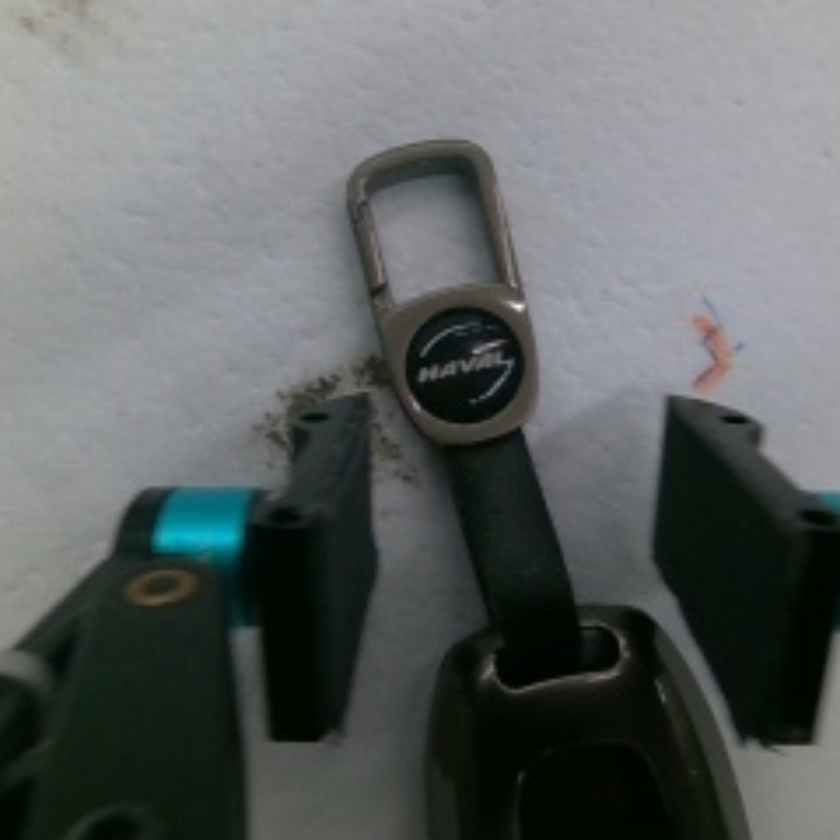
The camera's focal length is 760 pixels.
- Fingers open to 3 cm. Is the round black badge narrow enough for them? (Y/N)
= Y
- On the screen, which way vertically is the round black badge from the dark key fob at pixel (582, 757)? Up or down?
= up
